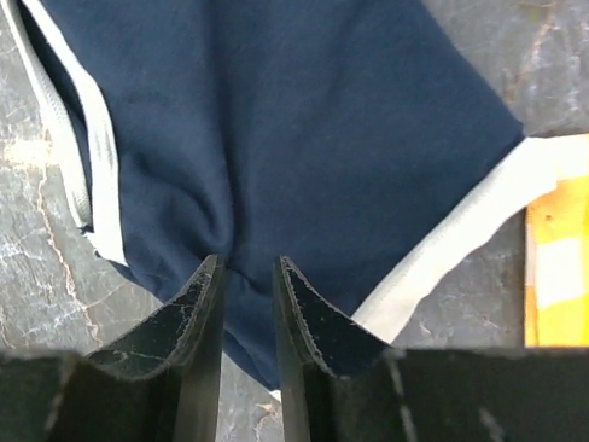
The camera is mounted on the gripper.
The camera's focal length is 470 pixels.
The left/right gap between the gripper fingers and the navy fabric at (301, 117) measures 1.8cm right.
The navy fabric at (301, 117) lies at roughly 16.2cm from the camera.
